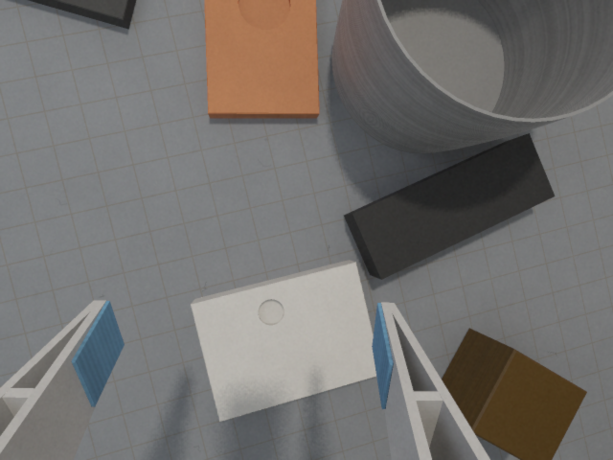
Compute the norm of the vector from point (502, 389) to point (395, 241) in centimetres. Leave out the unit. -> 10
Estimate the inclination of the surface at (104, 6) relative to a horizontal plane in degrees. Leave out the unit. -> 0
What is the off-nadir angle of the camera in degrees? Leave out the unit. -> 7
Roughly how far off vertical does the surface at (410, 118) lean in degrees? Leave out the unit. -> 2
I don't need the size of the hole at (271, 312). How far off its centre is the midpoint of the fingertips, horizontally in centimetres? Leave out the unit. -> 3
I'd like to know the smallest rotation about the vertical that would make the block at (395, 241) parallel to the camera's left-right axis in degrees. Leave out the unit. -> 24
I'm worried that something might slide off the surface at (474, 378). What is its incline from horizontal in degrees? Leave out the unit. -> 90
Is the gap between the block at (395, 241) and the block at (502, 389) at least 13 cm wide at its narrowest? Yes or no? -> No
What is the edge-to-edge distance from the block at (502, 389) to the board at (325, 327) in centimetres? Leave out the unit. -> 5
